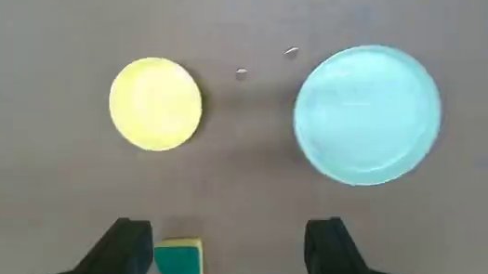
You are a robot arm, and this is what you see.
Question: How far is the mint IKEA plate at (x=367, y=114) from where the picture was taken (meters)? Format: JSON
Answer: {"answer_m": 0.476}

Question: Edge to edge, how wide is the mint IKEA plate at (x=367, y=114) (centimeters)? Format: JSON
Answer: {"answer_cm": 18.7}

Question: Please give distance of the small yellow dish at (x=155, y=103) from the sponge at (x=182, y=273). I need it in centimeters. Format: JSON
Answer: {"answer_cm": 24.8}

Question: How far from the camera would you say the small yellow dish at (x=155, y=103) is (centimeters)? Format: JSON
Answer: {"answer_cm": 49.2}

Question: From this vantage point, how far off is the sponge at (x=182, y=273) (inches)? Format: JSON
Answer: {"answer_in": 20.3}

